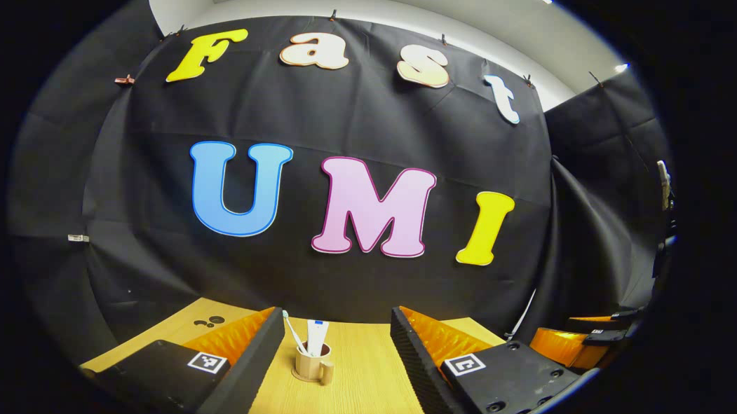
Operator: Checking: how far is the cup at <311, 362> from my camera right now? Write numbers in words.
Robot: Fourteen inches
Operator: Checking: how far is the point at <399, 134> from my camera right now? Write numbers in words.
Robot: Twenty-six inches
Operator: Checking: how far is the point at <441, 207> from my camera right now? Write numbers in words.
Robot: Twenty-eight inches
